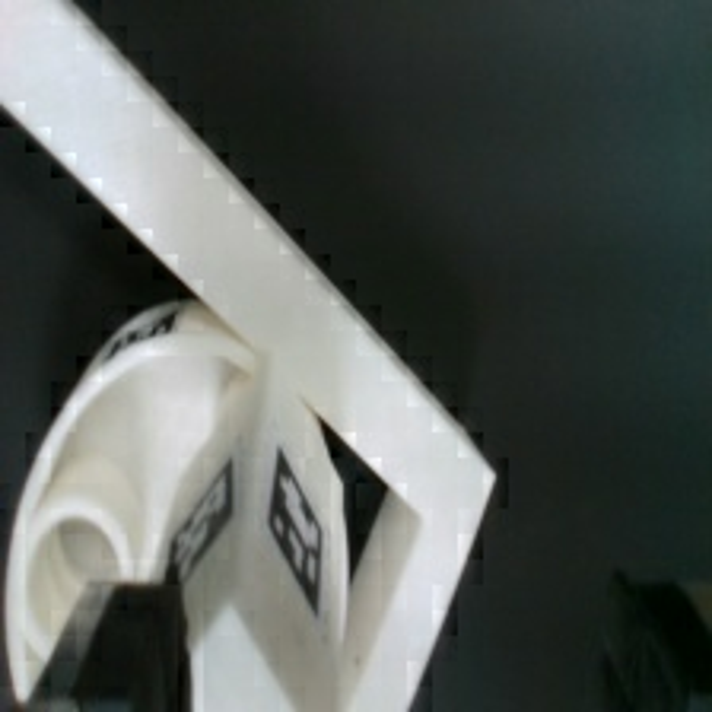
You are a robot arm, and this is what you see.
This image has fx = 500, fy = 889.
- how far away is the tagged leg @ 294,516 from the camera in this shot
Tell me briefly.
- The depth of the tagged leg @ 294,516 is 12.2 cm.
- Distance of the disc @ 112,462 from the lens? Answer in a sentence.
- Along the camera's viewing axis, the disc @ 112,462 is 16.3 cm out.
- how far away is the spot at 309,656 from the camera in this shot
Tell me briefly.
- The scene depth at the spot at 309,656 is 10.8 cm.
- Quick one: depth of the rail @ 271,271? Answer in a sentence.
- The distance from the camera to the rail @ 271,271 comes out to 14.6 cm.
- Check whether the distance from the camera to the spot at 615,141 is below 8.5 cm.
- No.
- How far apart are the rail @ 271,271 and the tagged leg @ 294,516 in real space, point to point? Tell me briefly.
- Straight-line distance, the rail @ 271,271 to the tagged leg @ 294,516: 4.4 cm.
- From where this photo was taken, how far away is the spot at 472,77? Answer in a sentence.
- From the lens, the spot at 472,77 is about 18.4 cm away.
